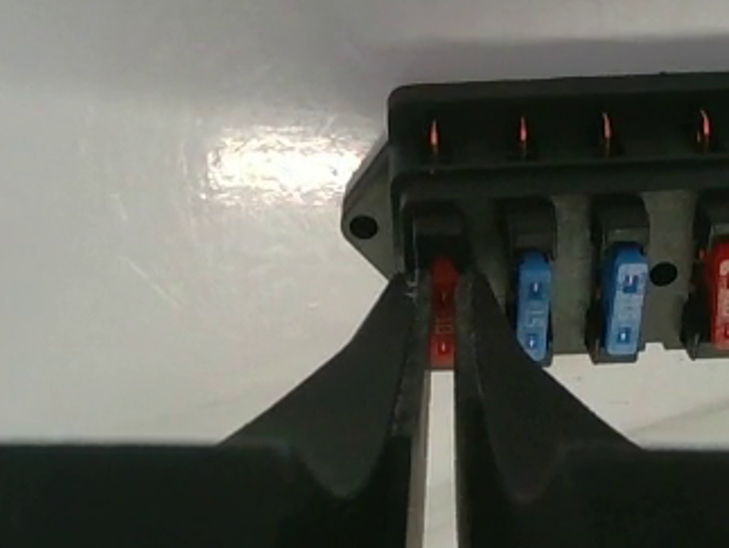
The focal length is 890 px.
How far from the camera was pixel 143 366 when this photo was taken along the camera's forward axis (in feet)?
0.693

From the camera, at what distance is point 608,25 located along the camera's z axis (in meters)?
0.156

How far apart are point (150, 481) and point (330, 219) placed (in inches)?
5.90

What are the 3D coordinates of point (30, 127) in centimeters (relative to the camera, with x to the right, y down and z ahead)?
(-6.5, -2.9, 17.7)

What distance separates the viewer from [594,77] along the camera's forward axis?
16.1cm

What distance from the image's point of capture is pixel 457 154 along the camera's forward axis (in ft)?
0.517

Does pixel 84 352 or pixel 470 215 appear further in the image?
pixel 84 352

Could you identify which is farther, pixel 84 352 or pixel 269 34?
pixel 84 352

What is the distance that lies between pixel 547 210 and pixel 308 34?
55 millimetres

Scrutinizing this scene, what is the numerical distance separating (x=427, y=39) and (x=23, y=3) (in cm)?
7.4

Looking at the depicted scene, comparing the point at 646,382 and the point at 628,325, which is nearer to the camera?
the point at 628,325

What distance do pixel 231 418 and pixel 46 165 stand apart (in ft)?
0.245

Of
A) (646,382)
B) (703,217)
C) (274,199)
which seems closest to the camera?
(703,217)

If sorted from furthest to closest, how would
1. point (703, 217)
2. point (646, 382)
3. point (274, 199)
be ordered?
point (646, 382) → point (274, 199) → point (703, 217)

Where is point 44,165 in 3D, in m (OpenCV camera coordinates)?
(-0.064, -0.022, 0.182)

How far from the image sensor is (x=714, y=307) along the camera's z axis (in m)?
0.151

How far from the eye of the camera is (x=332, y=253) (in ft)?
0.623

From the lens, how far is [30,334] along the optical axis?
8.17 inches

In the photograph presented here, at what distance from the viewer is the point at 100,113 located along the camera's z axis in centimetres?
17.4

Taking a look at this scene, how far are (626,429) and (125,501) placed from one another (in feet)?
0.642

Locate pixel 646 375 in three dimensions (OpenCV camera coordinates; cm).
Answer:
(6.6, 2.4, 20.5)

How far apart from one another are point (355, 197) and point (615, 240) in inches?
2.03

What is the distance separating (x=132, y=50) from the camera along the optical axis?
6.53 inches
